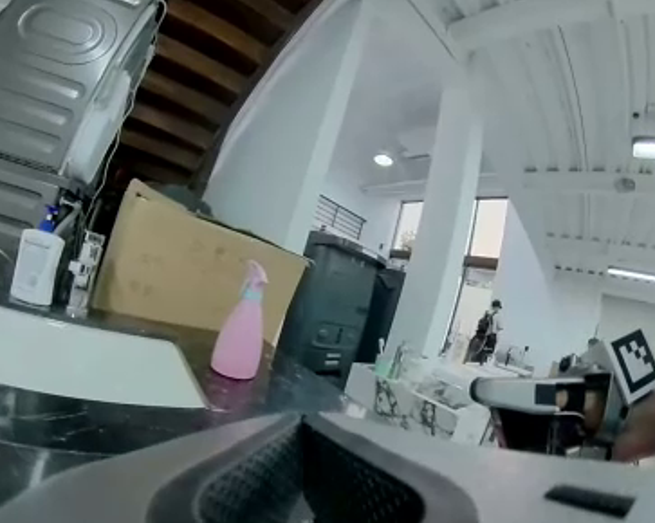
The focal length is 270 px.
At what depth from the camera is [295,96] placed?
147.4 centimetres

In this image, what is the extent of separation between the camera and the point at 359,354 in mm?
1721

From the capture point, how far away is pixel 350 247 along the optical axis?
4.547 feet

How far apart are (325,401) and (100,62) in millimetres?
1158

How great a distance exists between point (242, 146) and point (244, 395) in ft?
6.55

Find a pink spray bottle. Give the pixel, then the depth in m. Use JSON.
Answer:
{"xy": [240, 325], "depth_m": 0.441}

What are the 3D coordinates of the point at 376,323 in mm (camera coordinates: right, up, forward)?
(330, -414, 1785)

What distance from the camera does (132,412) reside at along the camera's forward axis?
0.23m

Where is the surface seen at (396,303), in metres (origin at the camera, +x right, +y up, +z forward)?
(0.469, -0.285, 1.823)

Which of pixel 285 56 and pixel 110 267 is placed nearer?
pixel 110 267

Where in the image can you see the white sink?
(44,352)

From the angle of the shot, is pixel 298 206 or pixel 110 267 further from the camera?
pixel 298 206

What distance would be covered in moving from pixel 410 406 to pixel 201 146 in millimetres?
2339

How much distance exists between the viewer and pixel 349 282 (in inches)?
56.65

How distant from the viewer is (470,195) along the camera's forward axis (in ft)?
5.21

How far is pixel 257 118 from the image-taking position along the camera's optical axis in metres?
1.92

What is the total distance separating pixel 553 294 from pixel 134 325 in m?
6.15

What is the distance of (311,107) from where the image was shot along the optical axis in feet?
4.13

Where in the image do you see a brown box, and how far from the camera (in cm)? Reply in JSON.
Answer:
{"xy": [179, 271], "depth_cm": 61.8}
